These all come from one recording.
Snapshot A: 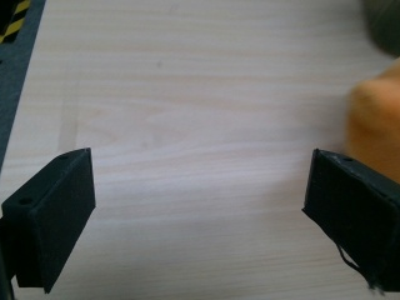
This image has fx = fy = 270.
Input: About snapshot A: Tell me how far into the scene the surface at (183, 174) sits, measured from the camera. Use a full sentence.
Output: Measured from the camera, the surface at (183, 174) is 0.156 meters away.
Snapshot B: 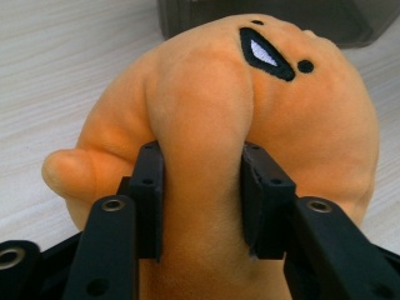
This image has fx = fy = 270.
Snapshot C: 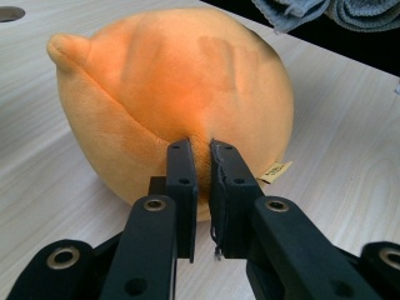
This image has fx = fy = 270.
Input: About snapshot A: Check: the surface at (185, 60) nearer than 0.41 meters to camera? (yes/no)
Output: Yes.
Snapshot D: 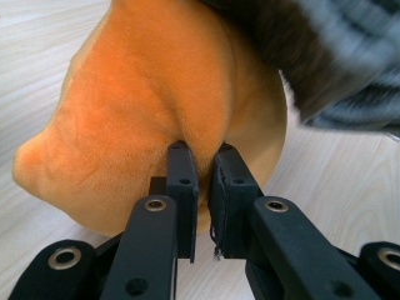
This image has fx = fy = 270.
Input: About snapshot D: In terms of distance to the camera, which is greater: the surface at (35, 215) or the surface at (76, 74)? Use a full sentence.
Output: Comparing the surface at (76, 74) and the surface at (35, 215), the more distant object is the surface at (35, 215).
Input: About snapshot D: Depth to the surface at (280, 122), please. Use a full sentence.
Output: From the lens, the surface at (280, 122) is about 0.127 meters away.
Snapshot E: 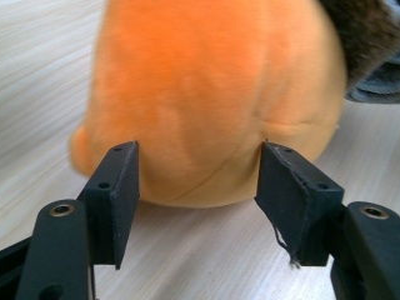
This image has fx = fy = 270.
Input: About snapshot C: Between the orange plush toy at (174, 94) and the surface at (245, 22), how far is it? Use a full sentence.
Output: The real-world distance between the surface at (245, 22) and the orange plush toy at (174, 94) is approximately 0.357 meters.
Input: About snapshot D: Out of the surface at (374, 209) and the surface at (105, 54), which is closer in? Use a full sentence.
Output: Depth-wise, of the surface at (374, 209) and the surface at (105, 54), the nearer is the surface at (105, 54).
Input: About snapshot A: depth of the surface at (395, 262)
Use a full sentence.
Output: Relative to the camera, the surface at (395, 262) sits at a depth of 0.069 meters.
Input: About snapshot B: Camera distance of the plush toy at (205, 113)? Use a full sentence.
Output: The distance between the lens and the plush toy at (205, 113) is 0.088 meters.
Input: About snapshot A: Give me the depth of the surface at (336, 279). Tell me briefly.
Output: The depth at the surface at (336, 279) is 0.138 meters.
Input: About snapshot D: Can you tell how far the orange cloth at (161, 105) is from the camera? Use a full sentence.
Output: The z-distance from the camera to the orange cloth at (161, 105) is 0.097 meters.
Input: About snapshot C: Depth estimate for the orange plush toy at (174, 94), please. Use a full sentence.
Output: By my estimate, the orange plush toy at (174, 94) is 0.098 meters from the camera.
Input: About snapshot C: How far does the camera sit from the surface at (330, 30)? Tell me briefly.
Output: The surface at (330, 30) sits 0.411 meters from the camera.
